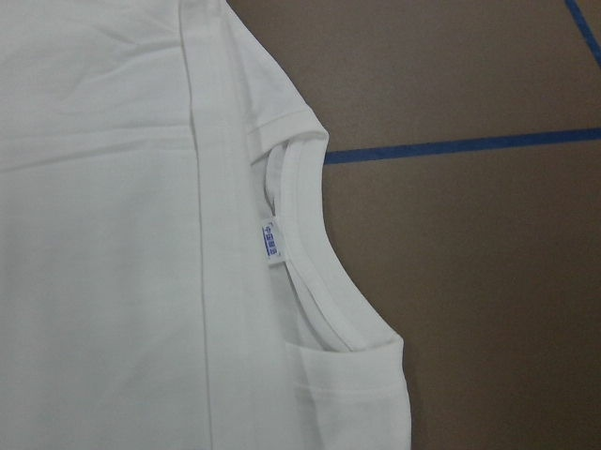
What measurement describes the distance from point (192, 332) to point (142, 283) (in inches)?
1.66

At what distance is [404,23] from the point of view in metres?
0.364

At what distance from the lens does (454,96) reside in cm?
33.6

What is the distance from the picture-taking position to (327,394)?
0.777 ft

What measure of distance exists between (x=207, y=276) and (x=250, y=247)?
31 mm

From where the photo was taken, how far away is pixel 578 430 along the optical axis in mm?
242

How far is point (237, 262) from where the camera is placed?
262mm

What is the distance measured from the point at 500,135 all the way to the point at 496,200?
0.056 meters

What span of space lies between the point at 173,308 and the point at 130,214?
0.069 metres

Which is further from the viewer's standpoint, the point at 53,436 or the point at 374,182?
the point at 374,182

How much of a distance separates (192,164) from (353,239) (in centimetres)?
11.9

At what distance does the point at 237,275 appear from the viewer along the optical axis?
25.9cm

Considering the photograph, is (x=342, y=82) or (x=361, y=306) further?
(x=342, y=82)

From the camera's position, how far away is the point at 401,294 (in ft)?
0.873

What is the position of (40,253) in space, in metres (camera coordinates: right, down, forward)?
(-0.155, 0.018, 0.258)

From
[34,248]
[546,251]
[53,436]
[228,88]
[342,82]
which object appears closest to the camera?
[53,436]

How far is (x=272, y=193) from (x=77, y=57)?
7.05 inches

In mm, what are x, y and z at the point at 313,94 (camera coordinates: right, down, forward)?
(9, -98, 327)

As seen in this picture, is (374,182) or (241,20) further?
(241,20)

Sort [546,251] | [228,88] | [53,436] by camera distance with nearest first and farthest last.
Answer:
[53,436]
[546,251]
[228,88]

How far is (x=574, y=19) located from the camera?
382 mm

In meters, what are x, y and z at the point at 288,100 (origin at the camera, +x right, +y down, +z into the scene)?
(-0.009, -0.089, 0.315)

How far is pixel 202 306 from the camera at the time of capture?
9.92 inches
